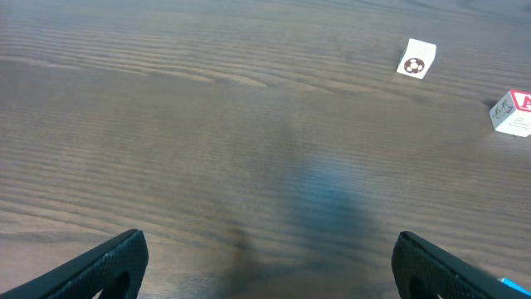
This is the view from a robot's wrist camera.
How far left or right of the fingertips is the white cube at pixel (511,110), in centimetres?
Roughly 23.2 centimetres right for the white cube at pixel (511,110).
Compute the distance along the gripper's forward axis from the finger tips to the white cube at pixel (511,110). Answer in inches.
That'd be 6.8 inches.
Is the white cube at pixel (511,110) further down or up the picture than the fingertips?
In the picture, the white cube at pixel (511,110) appears further up.
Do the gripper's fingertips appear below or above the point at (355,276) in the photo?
In the photo, the gripper's fingertips are above the point at (355,276).
